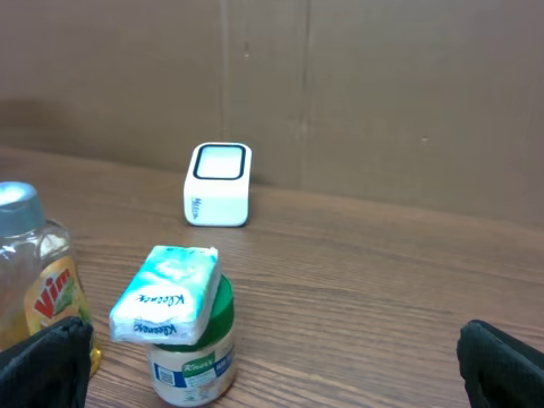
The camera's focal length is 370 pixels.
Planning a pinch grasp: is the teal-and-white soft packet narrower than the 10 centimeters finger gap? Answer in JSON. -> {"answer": true}
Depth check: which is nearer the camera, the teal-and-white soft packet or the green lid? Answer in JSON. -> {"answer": "teal-and-white soft packet"}
